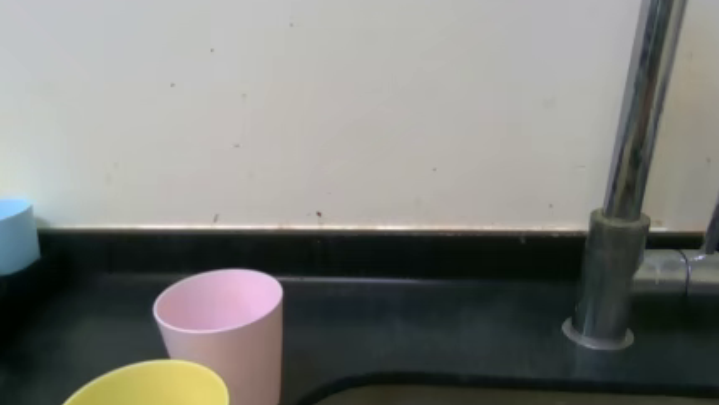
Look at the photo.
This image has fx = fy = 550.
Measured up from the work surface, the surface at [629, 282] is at 0.049 m.
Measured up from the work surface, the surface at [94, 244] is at 0.030 m.
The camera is 0.241 m above the work surface.
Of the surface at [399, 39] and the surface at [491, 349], the surface at [491, 349] is lower.
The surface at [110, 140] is 0.127 m above the work surface.
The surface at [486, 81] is 0.164 m above the work surface.
